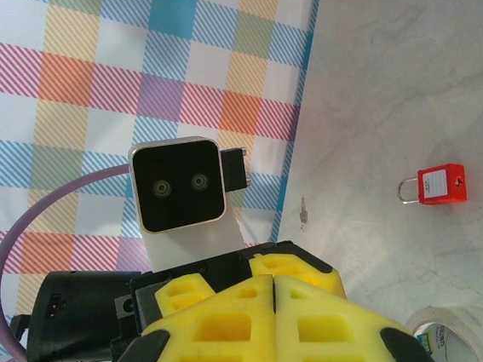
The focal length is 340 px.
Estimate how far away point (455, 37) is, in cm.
38.2
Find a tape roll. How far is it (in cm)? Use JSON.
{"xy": [464, 338], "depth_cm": 27.6}
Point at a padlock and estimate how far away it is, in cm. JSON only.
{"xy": [441, 183], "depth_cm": 35.1}
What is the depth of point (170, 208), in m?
0.16
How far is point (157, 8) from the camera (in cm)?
67.5
